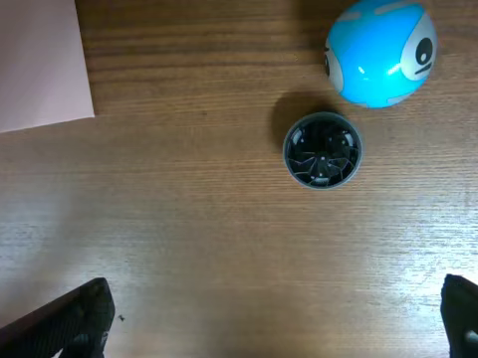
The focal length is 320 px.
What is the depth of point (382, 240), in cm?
25.3
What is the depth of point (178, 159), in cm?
25.3
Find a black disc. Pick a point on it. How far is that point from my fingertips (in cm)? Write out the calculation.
Where the fingertips would meet: pixel (267, 296), depth ≈ 9.5 cm
Black disc: pixel (323, 142), depth ≈ 20.9 cm
Forward = object depth - fingertip depth = 20.9 - 9.5 = 11.4 cm
Right of the fingertips ≈ 3.6 cm
Down from the fingertips ≈ -5.8 cm
Straight-line distance = sqrt(forward^2 + right^2 + down^2) = sqrt(11.4^2 + 3.6^2 + (-5.8)^2) = 13.3 cm
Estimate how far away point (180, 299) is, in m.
0.292
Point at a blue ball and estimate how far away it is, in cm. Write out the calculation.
Location: (380, 50)
Edge pixels: (325, 54), (435, 54)
Size in pixels = 435 - 325 = 110 px
Actual size ≈ 5.7 cm
Depth = focal length * actual size / size in pixels = 320 * 5.7 / 110 = 16.6 cm
